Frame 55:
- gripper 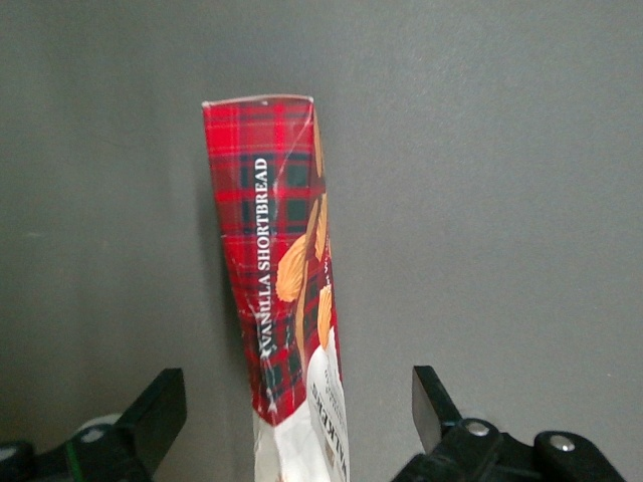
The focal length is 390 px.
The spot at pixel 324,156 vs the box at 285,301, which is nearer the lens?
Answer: box at 285,301
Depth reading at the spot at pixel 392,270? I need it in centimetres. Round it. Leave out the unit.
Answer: 25
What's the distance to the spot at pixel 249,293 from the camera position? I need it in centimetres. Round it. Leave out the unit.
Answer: 14
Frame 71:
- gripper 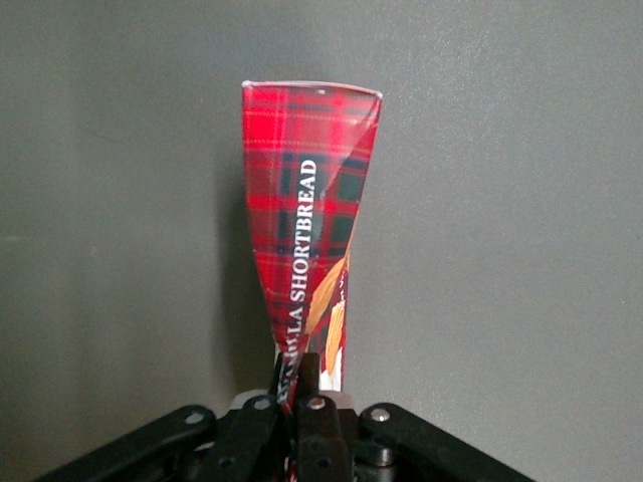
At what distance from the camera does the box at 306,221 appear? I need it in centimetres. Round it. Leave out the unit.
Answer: 11
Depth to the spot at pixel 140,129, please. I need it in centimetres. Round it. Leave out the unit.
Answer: 21
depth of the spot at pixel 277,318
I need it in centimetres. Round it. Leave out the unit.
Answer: 12
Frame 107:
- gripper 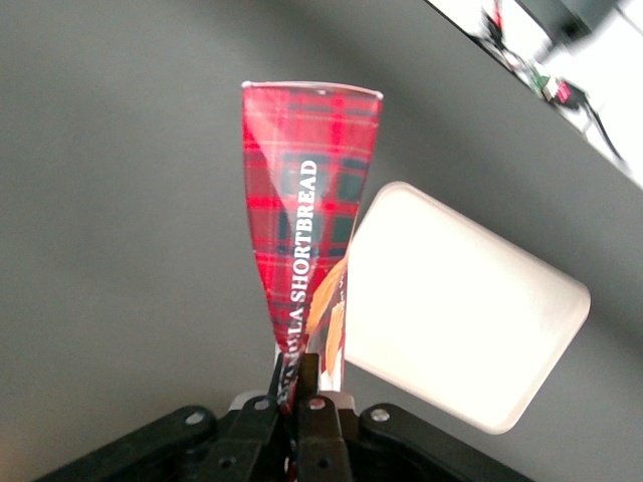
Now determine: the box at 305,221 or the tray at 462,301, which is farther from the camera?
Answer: tray
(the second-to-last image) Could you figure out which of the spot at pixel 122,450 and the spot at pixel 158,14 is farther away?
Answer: spot at pixel 158,14
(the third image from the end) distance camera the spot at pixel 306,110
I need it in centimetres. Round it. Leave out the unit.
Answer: 14
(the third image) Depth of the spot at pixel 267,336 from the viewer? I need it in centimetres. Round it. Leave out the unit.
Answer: 58
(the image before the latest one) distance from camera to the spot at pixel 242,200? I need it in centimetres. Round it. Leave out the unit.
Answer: 22
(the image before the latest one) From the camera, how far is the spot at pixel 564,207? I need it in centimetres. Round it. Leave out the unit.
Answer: 22
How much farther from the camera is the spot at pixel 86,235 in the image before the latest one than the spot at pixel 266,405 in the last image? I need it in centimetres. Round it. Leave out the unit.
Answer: 10
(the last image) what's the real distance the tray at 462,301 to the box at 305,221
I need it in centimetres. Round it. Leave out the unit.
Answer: 53
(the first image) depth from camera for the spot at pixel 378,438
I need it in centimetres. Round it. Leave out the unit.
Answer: 27
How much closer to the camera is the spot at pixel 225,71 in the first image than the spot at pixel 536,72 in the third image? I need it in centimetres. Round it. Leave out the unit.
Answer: 31
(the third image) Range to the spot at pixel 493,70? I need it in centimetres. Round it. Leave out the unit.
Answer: 54
